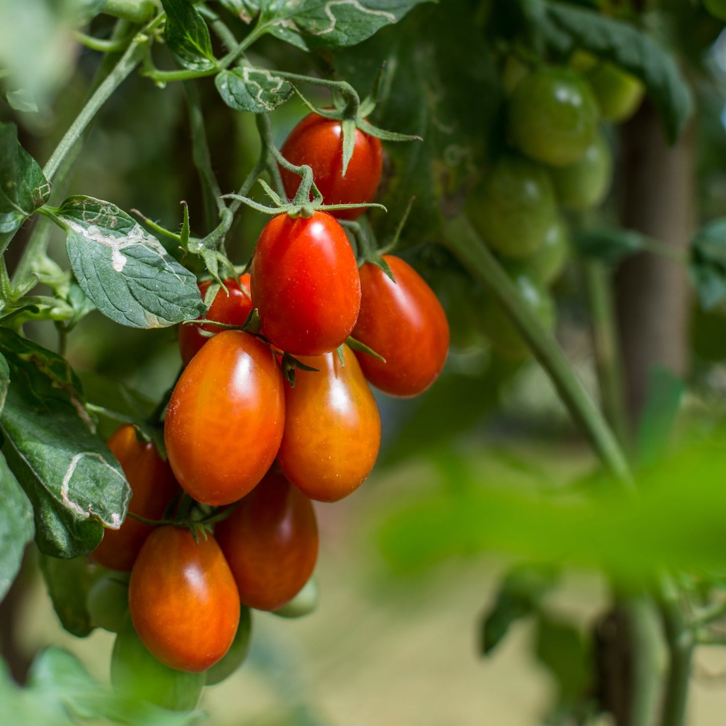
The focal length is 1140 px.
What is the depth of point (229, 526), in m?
0.356
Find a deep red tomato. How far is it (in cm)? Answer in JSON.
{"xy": [225, 417], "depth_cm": 31.1}
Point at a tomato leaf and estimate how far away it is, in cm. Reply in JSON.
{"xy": [125, 267], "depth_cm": 32.0}
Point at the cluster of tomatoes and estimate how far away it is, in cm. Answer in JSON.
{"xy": [268, 419], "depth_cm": 31.8}
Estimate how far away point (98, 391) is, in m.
0.415
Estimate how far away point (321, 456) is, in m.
0.324
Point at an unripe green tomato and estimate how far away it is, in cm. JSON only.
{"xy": [513, 206], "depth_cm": 47.3}
